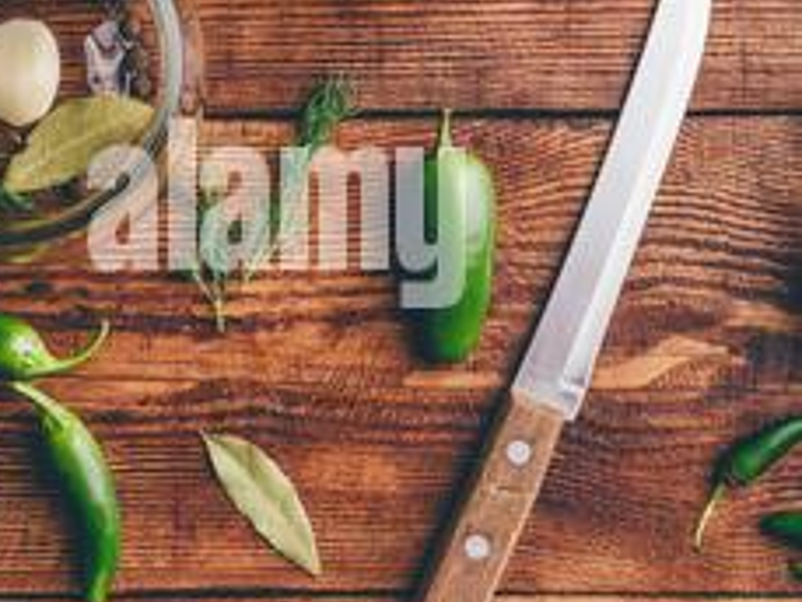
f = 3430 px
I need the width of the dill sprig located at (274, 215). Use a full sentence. Measured across, the dill sprig located at (274, 215) comes to 2.7 centimeters.
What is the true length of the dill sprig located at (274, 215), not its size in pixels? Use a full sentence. In real life, the dill sprig located at (274, 215) is about 6.7 centimeters long.
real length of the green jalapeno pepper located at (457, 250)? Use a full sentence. The object referred to as the green jalapeno pepper located at (457, 250) is roughly 6.4 centimeters long.
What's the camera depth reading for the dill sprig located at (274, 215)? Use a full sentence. The dill sprig located at (274, 215) has a depth from the camera of 89.4 centimeters.
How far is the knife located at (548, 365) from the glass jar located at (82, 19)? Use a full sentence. distance from the knife located at (548, 365) to the glass jar located at (82, 19) is roughly 15.1 centimeters
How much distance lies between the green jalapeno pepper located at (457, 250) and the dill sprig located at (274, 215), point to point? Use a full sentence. distance from the green jalapeno pepper located at (457, 250) to the dill sprig located at (274, 215) is roughly 4.8 centimeters
